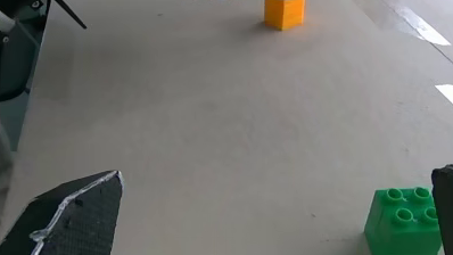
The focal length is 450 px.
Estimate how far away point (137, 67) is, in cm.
42.0
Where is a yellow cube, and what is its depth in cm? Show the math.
Pixel: (283, 14)
Endpoints: (264, 11), (304, 11)
Apparent size = 304 - 264 = 40 px
True size ~ 4.3 cm
Distance from the camera = focal length * true size / apparent size = 450 * 4.3 / 40 = 48.4 cm
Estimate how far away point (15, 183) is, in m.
0.304
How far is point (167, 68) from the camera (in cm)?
41.8
